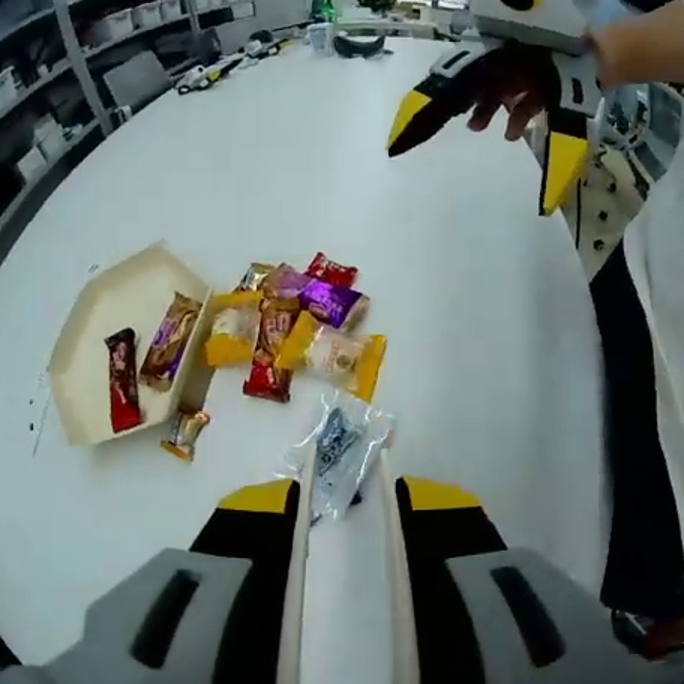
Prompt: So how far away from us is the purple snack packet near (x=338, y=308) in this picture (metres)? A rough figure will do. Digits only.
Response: 0.24

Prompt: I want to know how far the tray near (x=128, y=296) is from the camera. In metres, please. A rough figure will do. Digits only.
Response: 0.29

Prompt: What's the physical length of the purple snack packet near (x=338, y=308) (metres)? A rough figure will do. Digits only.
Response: 0.05

